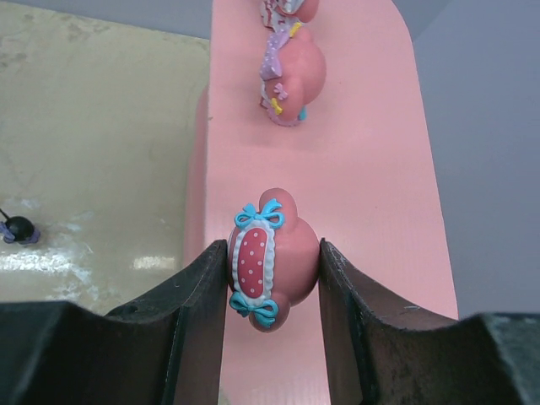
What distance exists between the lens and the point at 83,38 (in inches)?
23.05

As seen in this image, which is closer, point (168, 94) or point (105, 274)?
point (105, 274)

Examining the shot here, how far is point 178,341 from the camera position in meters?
0.070

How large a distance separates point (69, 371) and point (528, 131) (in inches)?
22.67

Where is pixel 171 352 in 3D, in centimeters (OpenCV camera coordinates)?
(-2.1, 2.9, 6.6)

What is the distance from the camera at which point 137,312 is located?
7.1 cm

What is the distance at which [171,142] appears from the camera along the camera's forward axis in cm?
58.4

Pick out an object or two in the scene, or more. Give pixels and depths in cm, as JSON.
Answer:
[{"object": "pink toy", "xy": [272, 283], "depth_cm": 12.2}]

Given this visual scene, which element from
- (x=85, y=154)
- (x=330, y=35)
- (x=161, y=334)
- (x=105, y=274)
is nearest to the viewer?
(x=161, y=334)

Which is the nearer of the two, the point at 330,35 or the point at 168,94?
the point at 330,35

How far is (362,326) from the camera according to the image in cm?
7.0

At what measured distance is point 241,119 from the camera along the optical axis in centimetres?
22.9

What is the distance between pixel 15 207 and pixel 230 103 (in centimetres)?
43.9

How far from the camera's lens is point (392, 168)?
0.817 ft

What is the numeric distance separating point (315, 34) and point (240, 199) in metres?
0.156

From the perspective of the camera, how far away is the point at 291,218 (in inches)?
5.12

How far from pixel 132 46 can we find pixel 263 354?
62.5 centimetres

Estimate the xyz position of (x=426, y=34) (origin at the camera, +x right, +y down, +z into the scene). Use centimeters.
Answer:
(30.2, -35.0, 66.2)
